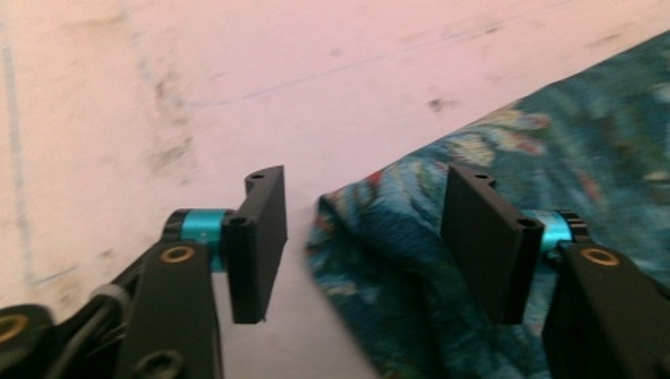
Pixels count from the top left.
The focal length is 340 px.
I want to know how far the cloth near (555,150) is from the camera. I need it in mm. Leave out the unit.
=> 142
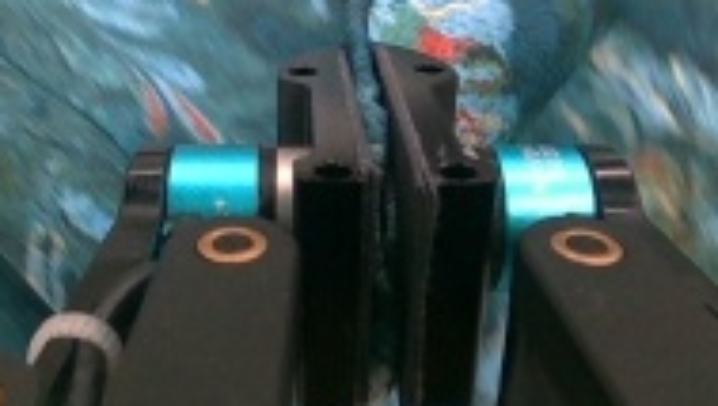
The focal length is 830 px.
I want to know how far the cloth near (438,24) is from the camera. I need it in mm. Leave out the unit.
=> 160
